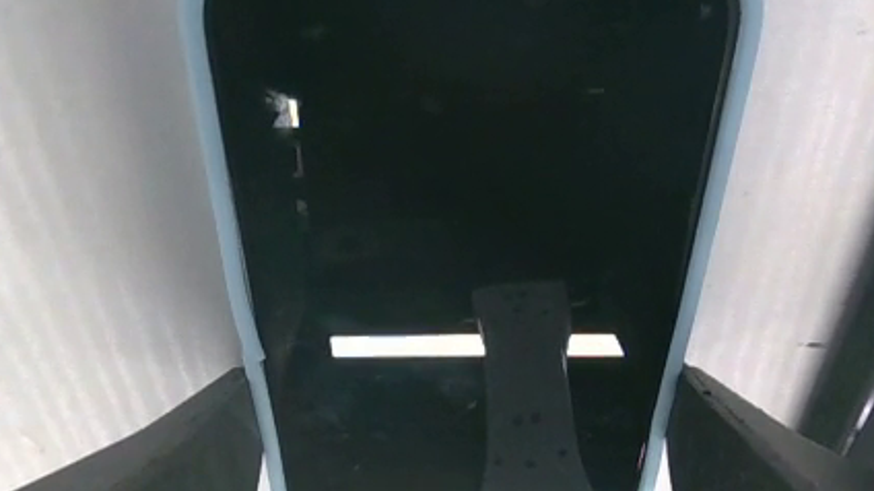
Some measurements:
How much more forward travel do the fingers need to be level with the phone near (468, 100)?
0.6 cm.
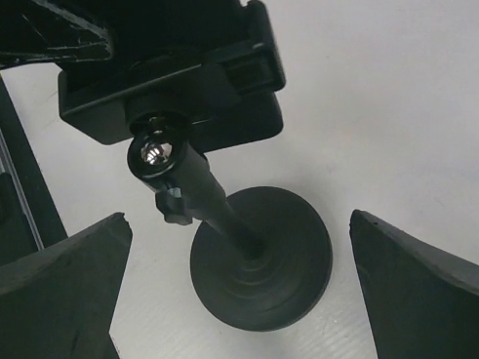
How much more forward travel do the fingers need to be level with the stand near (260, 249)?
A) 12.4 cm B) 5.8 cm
B
